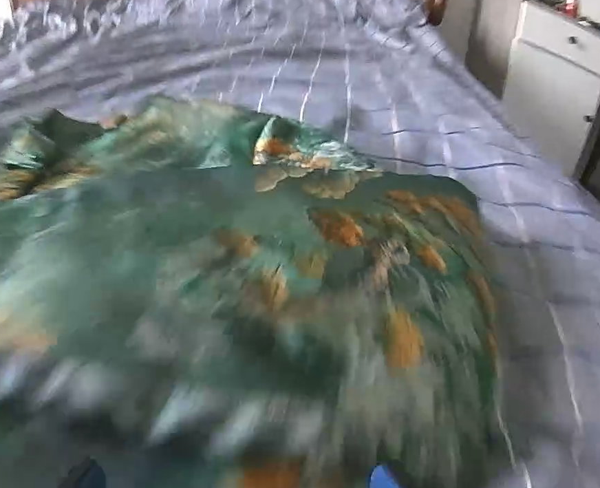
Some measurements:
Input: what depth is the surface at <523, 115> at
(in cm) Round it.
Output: ~136 cm
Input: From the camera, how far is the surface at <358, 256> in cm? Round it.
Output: ~20 cm
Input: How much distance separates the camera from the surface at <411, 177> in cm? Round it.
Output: ~27 cm
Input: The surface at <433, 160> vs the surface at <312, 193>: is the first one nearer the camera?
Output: no
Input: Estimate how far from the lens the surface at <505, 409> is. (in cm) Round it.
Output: ~18 cm
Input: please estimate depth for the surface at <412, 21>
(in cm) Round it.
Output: ~106 cm
